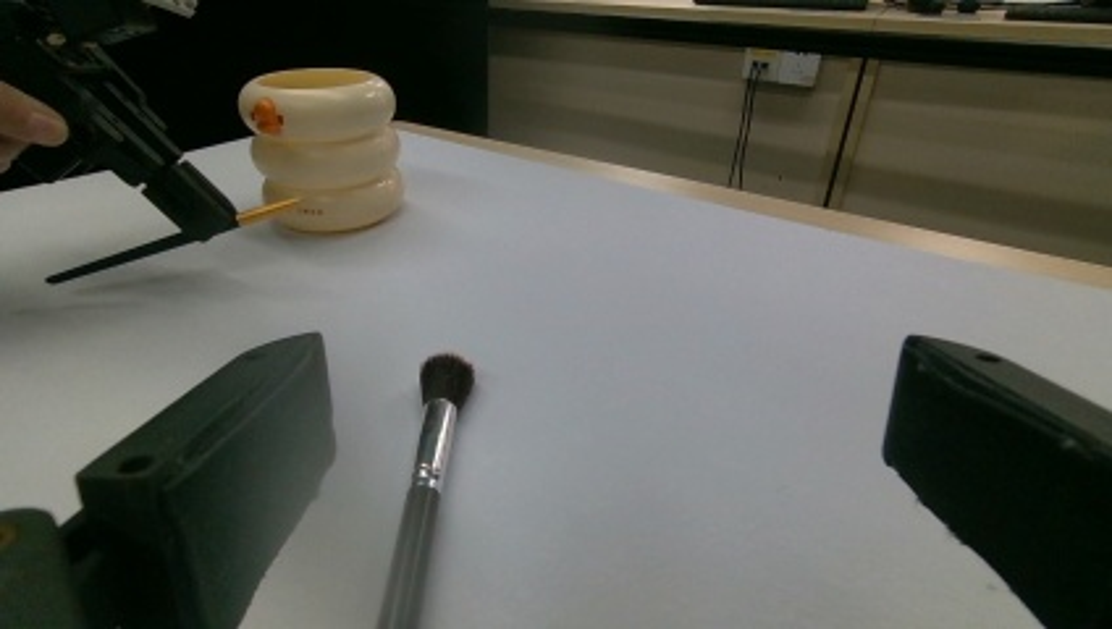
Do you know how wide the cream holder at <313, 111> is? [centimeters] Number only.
9.7
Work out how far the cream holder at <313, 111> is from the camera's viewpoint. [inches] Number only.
14.1
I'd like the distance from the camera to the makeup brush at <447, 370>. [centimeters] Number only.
25.2
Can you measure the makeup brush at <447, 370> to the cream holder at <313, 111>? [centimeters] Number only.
21.4
